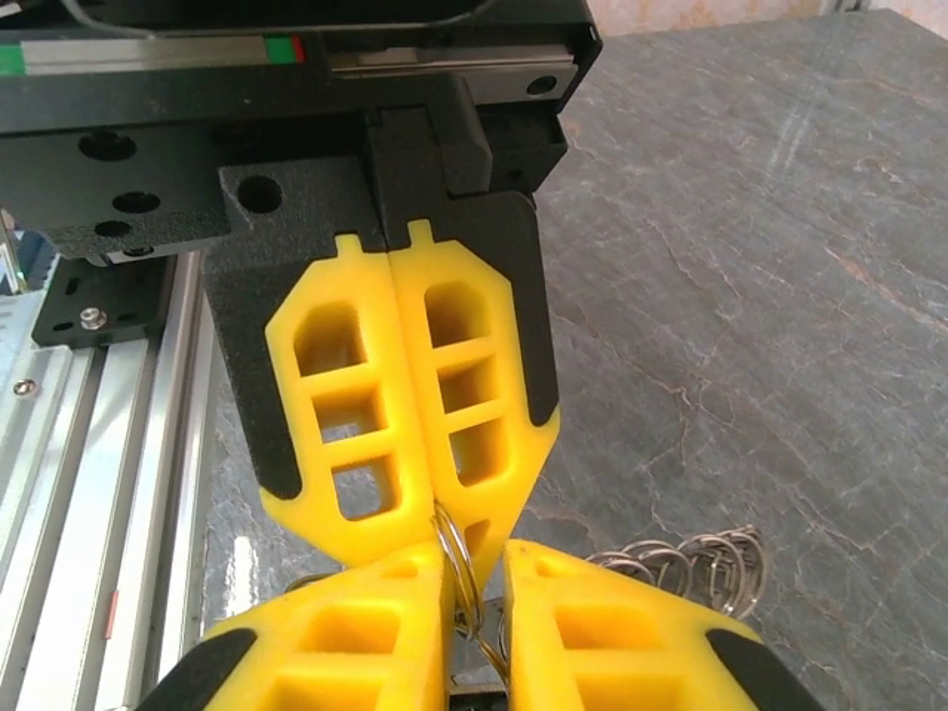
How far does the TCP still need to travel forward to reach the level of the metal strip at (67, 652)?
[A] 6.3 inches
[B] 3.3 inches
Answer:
B
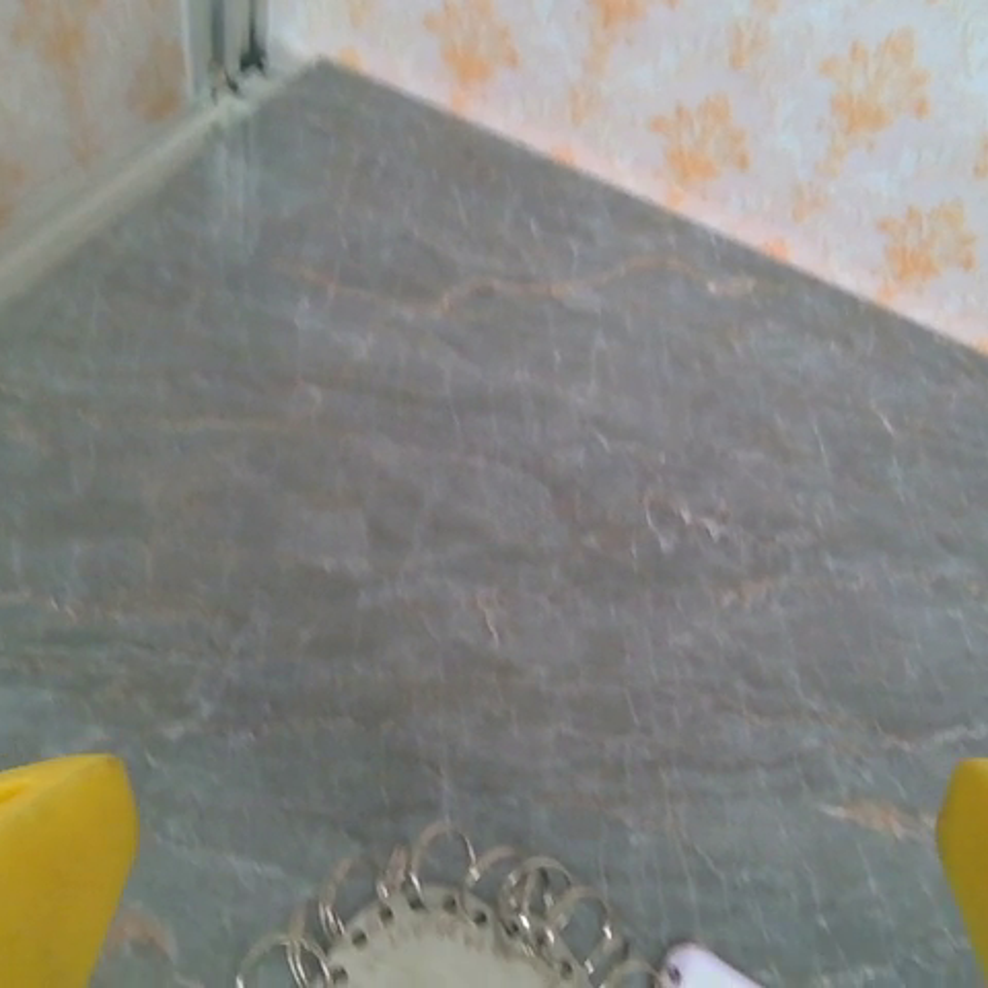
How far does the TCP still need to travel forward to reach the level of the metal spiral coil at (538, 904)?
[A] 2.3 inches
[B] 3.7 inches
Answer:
B
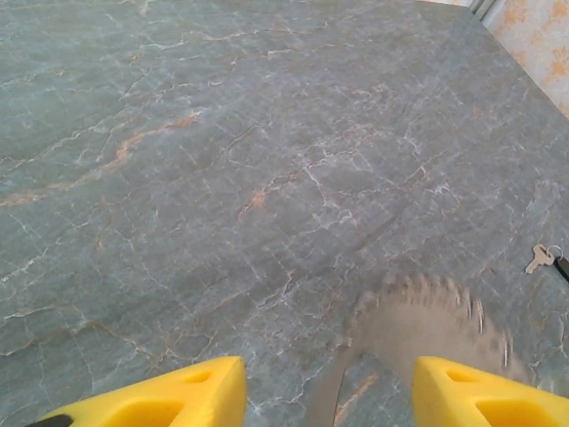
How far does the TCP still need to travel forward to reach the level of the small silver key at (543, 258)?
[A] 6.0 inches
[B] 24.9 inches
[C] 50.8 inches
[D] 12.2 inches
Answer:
D
